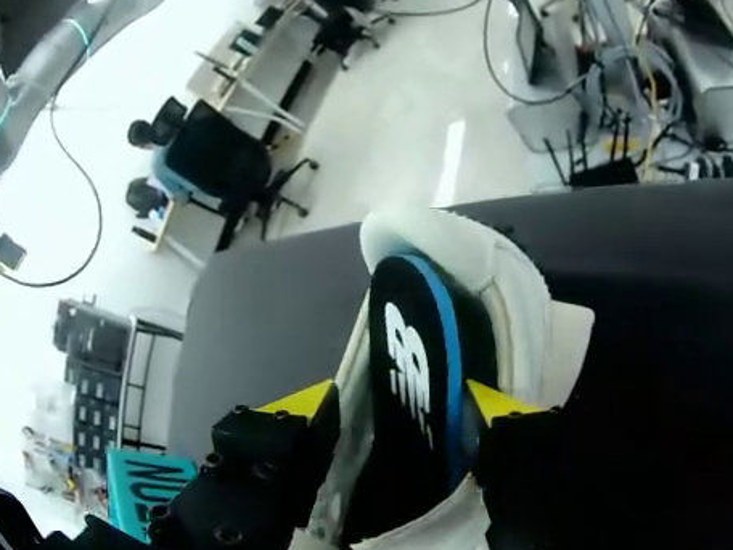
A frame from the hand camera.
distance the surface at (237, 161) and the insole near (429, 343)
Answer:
Close to 202.5 centimeters.
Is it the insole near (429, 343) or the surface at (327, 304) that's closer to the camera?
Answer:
Going with the insole near (429, 343).
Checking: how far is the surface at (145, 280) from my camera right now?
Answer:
Roughly 244.0 centimeters.
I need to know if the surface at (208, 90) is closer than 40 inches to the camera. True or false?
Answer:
False.
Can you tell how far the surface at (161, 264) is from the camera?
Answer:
Roughly 253.7 centimeters.
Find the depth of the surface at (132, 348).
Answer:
191.5 centimeters, roughly.
